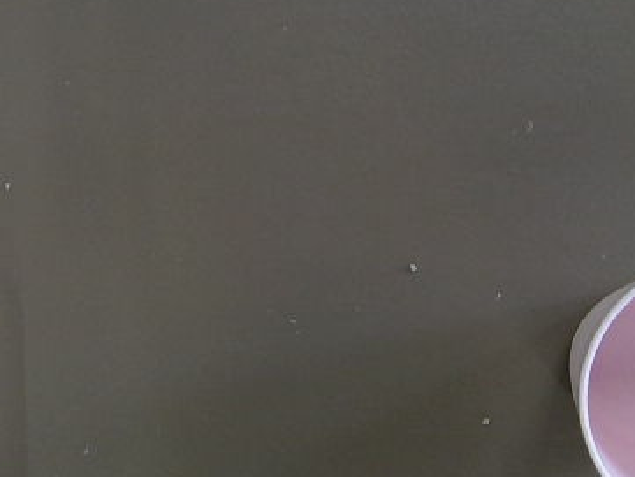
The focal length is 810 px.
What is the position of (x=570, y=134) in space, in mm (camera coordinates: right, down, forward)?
(90, -37, 294)

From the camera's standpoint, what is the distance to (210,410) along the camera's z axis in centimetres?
30.9

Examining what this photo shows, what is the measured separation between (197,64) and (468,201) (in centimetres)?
11.6

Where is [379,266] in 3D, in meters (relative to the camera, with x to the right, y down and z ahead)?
(0.023, 0.010, 0.302)

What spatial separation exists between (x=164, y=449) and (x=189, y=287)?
0.06 metres

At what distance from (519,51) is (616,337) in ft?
0.35

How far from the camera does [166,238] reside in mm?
314

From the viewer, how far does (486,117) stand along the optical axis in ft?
0.98

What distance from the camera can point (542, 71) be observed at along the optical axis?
29.6cm

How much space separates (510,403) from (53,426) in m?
0.17

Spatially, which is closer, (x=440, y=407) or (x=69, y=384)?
(x=440, y=407)

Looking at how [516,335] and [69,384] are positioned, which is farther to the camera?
[69,384]

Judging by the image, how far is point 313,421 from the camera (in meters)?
0.30

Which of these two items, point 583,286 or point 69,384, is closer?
point 583,286

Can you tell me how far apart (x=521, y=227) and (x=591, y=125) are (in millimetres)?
44

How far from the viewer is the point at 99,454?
0.31m

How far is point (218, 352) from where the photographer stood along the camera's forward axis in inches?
12.16

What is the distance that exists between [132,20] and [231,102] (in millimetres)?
53

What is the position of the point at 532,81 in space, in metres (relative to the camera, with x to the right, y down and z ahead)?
(0.077, -0.056, 0.297)

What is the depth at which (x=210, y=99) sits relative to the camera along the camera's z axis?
31.3 centimetres

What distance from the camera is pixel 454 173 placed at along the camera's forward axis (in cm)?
29.9
